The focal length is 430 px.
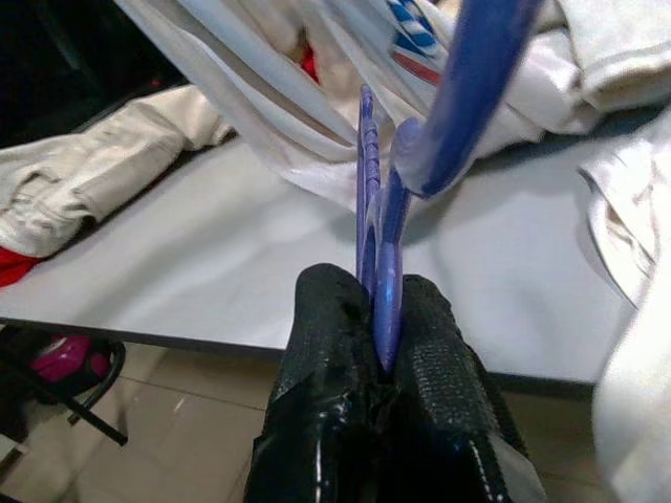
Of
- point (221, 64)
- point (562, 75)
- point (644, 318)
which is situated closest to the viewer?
point (644, 318)

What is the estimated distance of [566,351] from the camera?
0.176m

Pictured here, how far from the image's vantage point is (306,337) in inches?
2.63

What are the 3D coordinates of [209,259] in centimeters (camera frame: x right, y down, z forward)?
(-10.9, 0.6, 36.8)

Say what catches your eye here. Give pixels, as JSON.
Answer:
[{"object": "blue hanger", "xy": [380, 271]}]

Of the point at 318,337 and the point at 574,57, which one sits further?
the point at 574,57

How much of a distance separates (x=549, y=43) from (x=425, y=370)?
28.2 cm

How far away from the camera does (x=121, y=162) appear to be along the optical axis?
0.590 meters

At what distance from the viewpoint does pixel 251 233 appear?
367 mm

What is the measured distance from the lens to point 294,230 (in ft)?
1.099

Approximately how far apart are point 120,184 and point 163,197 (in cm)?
8.4

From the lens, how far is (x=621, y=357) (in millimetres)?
158

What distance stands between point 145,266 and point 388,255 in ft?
1.335

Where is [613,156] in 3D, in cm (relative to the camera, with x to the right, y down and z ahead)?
(15.6, -5.4, 23.3)

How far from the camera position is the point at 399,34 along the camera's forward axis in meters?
0.200

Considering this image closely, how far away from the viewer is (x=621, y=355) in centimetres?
15.8

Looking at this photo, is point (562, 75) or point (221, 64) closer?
point (221, 64)

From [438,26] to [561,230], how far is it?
0.124 metres
